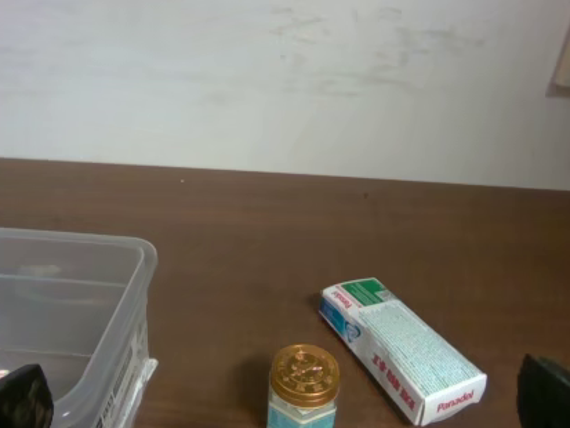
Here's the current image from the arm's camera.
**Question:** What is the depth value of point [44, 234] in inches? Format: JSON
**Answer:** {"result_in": 10.8}

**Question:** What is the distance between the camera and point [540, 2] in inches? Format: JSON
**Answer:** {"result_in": 20.7}

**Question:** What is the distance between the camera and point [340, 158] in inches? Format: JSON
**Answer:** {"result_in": 24.4}

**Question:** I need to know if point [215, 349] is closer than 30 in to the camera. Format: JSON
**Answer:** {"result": true}

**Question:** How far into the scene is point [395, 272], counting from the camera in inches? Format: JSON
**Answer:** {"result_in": 17.2}

